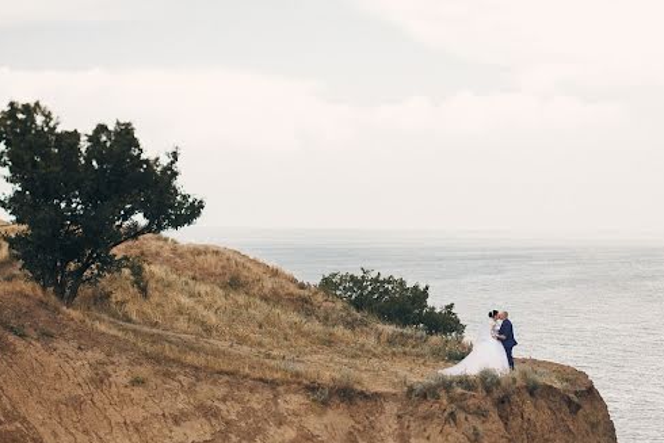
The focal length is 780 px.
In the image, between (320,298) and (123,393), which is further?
(320,298)

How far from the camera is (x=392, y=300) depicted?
5528 centimetres

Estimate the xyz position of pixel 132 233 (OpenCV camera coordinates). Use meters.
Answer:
(-8.36, 0.54, 34.25)

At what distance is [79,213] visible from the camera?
32.7 metres

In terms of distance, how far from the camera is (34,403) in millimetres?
23608

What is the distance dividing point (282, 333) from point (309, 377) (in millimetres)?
11730

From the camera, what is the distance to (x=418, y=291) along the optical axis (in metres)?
56.1

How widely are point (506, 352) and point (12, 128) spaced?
21052mm

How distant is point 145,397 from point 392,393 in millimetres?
8019

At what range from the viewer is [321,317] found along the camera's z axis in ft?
156

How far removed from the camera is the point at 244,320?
40.8 metres

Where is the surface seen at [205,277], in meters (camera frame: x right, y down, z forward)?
(-8.17, 3.68, 52.32)

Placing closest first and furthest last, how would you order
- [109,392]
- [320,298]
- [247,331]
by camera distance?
[109,392] → [247,331] → [320,298]

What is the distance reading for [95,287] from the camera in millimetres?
38750

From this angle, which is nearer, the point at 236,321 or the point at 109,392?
the point at 109,392

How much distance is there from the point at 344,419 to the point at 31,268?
15313 mm

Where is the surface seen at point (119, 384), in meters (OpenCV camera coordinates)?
(-6.47, 5.05, 24.95)

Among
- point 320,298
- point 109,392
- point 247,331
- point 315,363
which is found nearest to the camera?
point 109,392

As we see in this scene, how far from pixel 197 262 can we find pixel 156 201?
21.7 meters

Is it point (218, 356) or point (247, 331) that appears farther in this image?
point (247, 331)

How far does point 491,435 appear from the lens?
25535 millimetres

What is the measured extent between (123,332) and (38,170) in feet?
25.1

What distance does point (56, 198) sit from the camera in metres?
32.4
